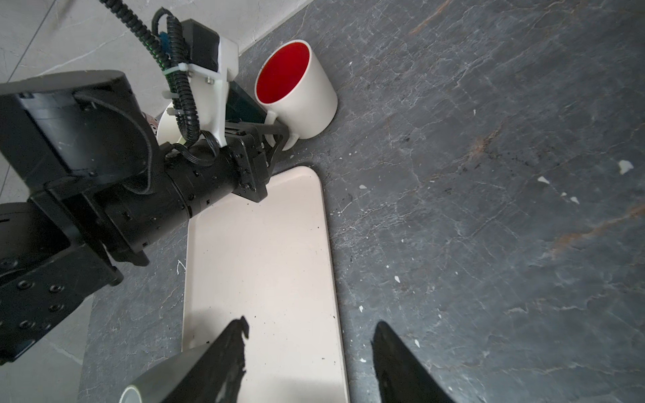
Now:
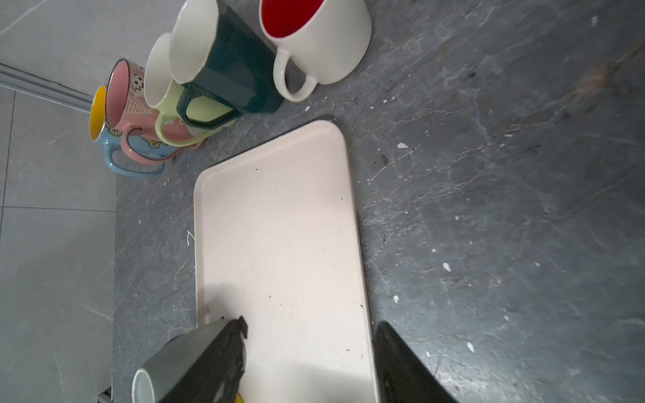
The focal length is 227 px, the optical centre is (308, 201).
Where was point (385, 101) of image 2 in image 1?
[350, 154]
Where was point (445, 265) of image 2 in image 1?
[396, 277]
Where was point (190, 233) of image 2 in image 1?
[181, 262]
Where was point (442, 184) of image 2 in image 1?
[391, 216]
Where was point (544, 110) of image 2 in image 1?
[452, 165]
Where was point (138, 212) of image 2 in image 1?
hidden
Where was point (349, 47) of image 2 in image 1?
[323, 115]
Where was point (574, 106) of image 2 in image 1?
[468, 163]
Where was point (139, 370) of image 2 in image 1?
[128, 387]
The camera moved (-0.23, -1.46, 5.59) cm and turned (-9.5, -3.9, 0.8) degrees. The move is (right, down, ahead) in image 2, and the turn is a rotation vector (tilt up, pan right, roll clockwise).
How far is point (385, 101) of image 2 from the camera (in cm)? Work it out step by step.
Match in image 1: (350, 154)
Lens distortion: small
Without the rotation = (350, 154) rotated by (9.5, 3.9, -0.8) degrees = (368, 111)
Disparity in x = 368 - 385 = -17 px
Pixels from centre = 368 - 308 = 60 px
Depth = (focal length * move right - pixels from centre * move ahead) / disparity = (227 * (-0.23) - 60 * 5.59) / (-17) = (-52.21 - 335.4) / (-17) = -387.61 / (-17) = 22.8 cm
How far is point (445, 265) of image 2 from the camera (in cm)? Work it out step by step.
Match in image 1: (396, 277)
Lens distortion: small
Without the rotation = (396, 277) rotated by (9.5, 3.9, -0.8) degrees = (411, 237)
Disparity in x = 411 - 445 = -34 px
Pixels from centre = 411 - 308 = 103 px
Depth = (focal length * move right - pixels from centre * move ahead) / disparity = (227 * (-0.23) - 103 * 5.59) / (-34) = (-52.21 - 575.77) / (-34) = -627.98 / (-34) = 18.5 cm
